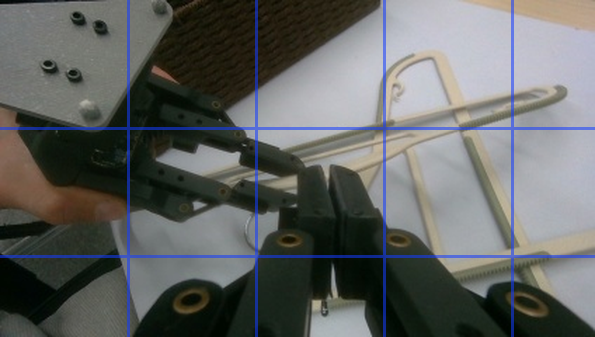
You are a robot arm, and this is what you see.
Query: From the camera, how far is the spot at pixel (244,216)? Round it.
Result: 27 cm
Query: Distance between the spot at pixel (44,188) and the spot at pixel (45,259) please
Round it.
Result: 133 cm
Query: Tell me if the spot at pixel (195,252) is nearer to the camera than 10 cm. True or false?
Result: False
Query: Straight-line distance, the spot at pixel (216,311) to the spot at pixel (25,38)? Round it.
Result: 12 cm
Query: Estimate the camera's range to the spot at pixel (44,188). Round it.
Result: 14 cm
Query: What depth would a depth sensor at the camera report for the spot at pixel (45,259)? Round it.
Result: 113 cm
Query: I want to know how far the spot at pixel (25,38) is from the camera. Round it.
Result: 10 cm
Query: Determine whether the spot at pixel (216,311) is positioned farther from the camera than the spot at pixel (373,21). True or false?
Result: False
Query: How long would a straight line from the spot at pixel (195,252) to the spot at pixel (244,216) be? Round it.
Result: 5 cm
